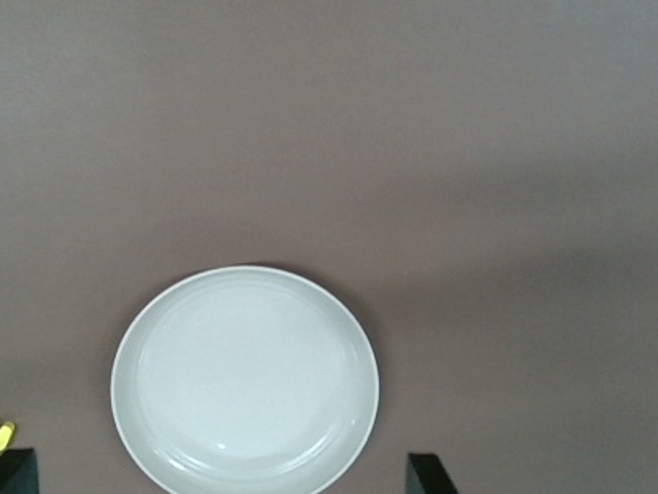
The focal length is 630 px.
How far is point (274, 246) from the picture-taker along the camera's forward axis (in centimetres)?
46.3

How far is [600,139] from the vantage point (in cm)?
47.2

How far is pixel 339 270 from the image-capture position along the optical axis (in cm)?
47.2

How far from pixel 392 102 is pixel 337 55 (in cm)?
5.1

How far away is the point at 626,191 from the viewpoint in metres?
0.483

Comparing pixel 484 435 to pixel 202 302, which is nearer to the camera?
pixel 202 302

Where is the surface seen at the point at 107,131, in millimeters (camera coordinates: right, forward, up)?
(-158, 431, 82)

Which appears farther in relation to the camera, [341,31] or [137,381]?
[137,381]

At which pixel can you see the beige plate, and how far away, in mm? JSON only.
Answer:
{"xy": [244, 389], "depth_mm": 481}

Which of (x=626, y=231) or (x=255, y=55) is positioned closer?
(x=255, y=55)

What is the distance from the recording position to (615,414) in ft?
1.716

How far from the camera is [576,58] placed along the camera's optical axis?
1.500 ft

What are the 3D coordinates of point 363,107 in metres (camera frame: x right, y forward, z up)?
(0.024, 0.448, 0.099)

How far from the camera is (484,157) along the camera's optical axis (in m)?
0.465

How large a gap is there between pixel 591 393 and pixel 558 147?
0.650 ft

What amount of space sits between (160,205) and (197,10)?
139mm

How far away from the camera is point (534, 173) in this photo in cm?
47.2

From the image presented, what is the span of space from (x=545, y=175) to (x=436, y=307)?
126 millimetres
